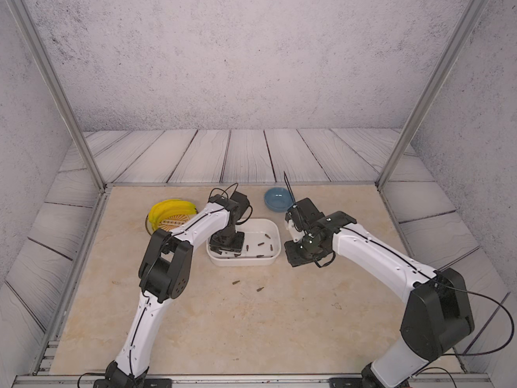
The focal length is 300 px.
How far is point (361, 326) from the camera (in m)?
0.868
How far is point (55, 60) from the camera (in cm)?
89.0
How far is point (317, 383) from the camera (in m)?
0.775
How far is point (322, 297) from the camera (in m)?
0.919
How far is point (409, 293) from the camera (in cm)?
45.6
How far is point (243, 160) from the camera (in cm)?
118.7
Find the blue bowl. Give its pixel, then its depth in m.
(275, 199), 1.165 m
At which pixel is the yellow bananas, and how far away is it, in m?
(161, 210), 1.078 m
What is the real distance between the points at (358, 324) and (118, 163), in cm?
102.5
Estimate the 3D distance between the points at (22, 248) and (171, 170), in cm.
59.6
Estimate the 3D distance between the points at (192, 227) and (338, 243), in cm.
30.9
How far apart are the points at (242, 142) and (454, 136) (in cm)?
66.0
